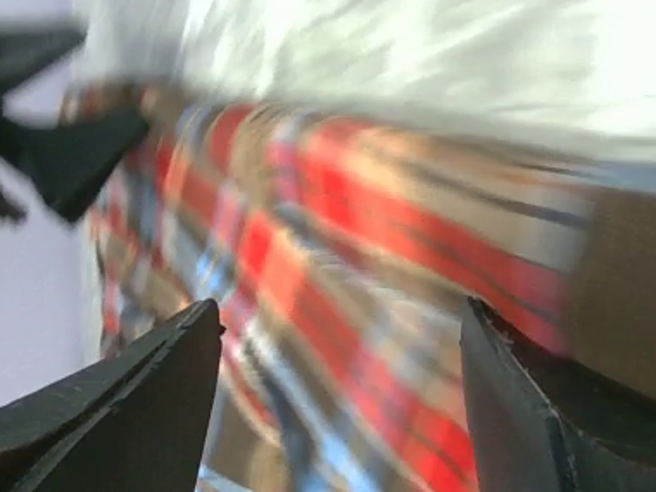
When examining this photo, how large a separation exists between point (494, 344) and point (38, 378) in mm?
688

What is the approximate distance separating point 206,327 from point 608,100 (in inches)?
3.41

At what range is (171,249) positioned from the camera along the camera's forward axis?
1.095ft

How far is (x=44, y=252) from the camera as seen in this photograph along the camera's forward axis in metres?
0.672

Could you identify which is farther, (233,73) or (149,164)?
(149,164)

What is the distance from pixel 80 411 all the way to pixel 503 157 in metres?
0.087

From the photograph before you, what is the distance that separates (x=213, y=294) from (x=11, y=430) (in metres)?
0.200

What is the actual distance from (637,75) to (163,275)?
281 mm

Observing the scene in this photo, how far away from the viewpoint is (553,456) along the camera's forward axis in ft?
0.248

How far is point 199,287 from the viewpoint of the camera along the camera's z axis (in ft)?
0.970

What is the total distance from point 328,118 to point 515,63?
0.068m

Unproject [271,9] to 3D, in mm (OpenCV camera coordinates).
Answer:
(-19, -80, 228)

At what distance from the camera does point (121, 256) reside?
45.2 cm

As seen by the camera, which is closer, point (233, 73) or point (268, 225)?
point (268, 225)

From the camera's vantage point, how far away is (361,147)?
16.8 centimetres

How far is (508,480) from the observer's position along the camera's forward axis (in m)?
0.100

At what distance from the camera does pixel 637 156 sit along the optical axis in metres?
0.110

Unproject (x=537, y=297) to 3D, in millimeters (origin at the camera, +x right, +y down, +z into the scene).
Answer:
(39, 10, 123)

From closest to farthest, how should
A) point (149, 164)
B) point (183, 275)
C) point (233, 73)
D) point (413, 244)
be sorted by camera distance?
point (413, 244) → point (233, 73) → point (183, 275) → point (149, 164)

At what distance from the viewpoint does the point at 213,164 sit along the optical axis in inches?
10.67

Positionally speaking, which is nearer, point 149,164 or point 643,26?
point 643,26

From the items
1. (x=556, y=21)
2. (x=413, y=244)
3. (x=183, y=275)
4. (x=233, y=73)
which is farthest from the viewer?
(x=183, y=275)

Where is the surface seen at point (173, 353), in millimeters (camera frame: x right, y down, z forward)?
(-26, 18, 115)
